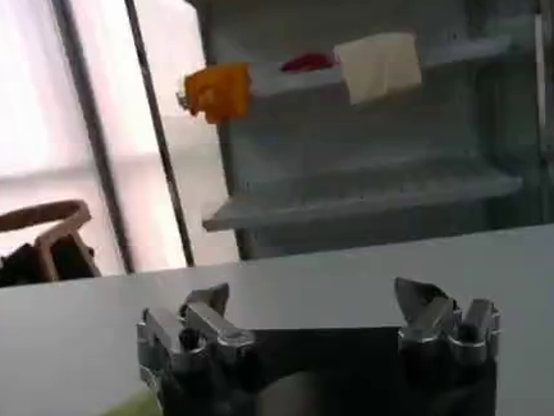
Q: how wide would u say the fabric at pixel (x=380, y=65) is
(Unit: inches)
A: That'd be about 7.4 inches.
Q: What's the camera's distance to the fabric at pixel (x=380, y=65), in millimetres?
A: The depth is 1080 millimetres.
